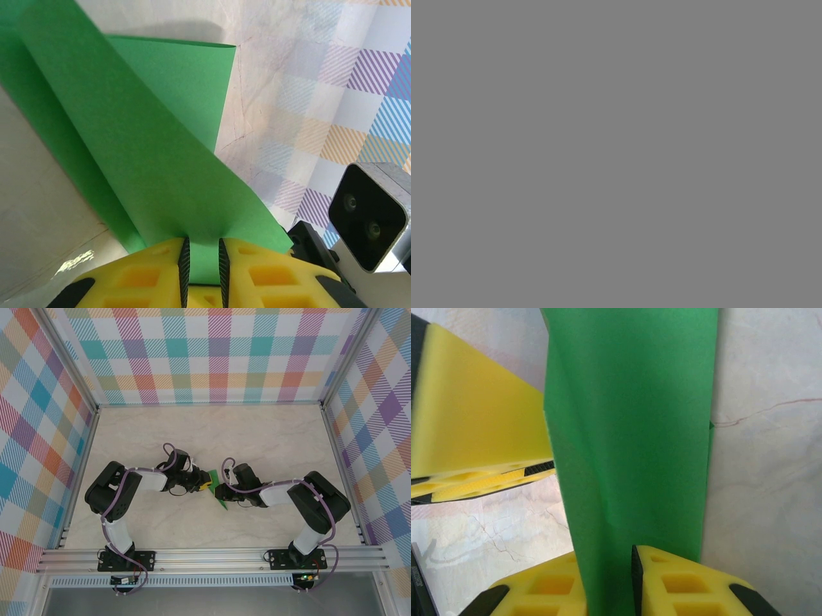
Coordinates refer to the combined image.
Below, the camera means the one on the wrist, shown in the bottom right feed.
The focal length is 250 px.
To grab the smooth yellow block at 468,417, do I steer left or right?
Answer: left
